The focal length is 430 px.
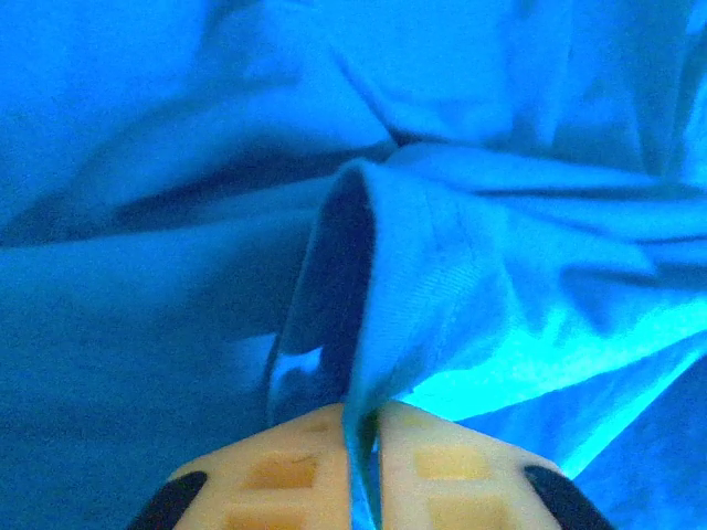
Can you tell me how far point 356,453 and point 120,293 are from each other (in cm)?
5.7

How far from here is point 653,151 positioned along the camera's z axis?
0.604ft

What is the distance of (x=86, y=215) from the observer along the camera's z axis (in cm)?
8.7

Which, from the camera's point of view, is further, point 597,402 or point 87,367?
point 597,402

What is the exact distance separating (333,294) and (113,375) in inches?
1.93

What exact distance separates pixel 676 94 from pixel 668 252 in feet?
0.380

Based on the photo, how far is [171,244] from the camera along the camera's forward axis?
0.306 feet

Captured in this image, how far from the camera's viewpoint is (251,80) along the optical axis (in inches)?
4.17

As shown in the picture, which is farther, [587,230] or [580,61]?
[580,61]

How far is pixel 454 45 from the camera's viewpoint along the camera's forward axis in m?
0.147

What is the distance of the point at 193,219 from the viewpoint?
0.324 feet

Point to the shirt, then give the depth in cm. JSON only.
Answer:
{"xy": [464, 287], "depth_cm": 9.7}

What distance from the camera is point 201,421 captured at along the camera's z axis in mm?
96

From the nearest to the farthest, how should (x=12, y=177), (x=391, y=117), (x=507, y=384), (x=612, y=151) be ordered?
1. (x=12, y=177)
2. (x=507, y=384)
3. (x=391, y=117)
4. (x=612, y=151)

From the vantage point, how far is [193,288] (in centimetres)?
9.5

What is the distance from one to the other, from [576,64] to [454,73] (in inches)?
2.69

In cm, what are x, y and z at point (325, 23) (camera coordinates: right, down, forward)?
(-0.9, -6.8, 12.1)

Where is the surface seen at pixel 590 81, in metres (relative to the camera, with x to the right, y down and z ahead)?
(0.098, -0.078, 0.179)
